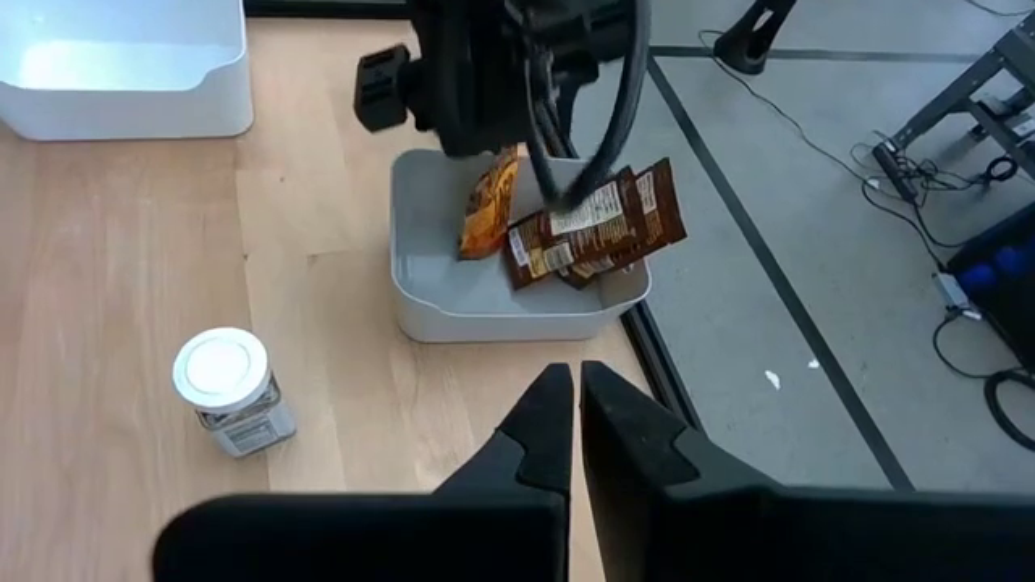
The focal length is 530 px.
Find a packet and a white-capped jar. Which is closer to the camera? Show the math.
Packet: at (558, 240), depth ≈ 44.0 cm
White-capped jar: at (223, 380), depth ≈ 26.8 cm
Comparison: 26.8 < 44.0
Answer: white-capped jar
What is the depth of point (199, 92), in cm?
41.9
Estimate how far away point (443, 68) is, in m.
0.267
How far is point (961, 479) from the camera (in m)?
1.477
